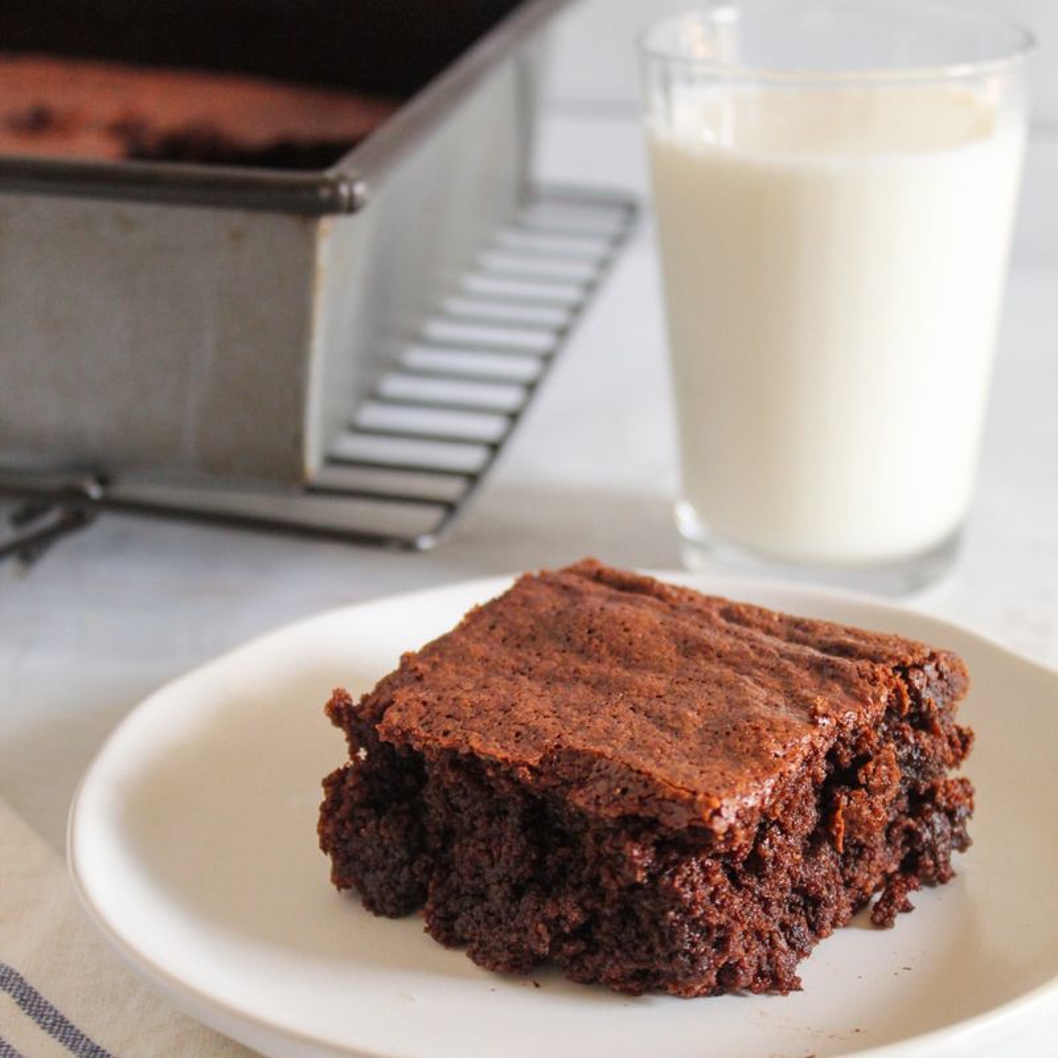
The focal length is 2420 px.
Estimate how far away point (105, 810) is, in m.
0.354
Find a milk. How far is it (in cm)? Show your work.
Position in the image: (832, 308)
Opposite edges: (824, 562), (840, 90)
Size in pixels = sqrt((840 - 824)**2 + (562 - 90)**2) = 472 px
Real size ~ 8.4 cm
Depth = focal length * real size / size in pixels = 2420 * 8.4 / 472 = 43.1 cm
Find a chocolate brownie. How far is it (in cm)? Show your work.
Position in the image: (647, 783)
Opposite edges: (324, 788), (959, 778)
Size in pixels = sqrt((959 - 324)**2 + (788 - 778)**2) = 635 px
Real size ~ 9.0 cm
Depth = focal length * real size / size in pixels = 2420 * 9.0 / 635 = 34.3 cm
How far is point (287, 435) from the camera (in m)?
0.435
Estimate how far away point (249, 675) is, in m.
0.391
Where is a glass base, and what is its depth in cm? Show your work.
Position in the image: (816, 574)
Opposite edges: (681, 548), (946, 574)
Size in pixels = sqrt((946 - 681)**2 + (574 - 548)**2) = 266 px
Real size ~ 5.1 cm
Depth = focal length * real size / size in pixels = 2420 * 5.1 / 266 = 46.4 cm
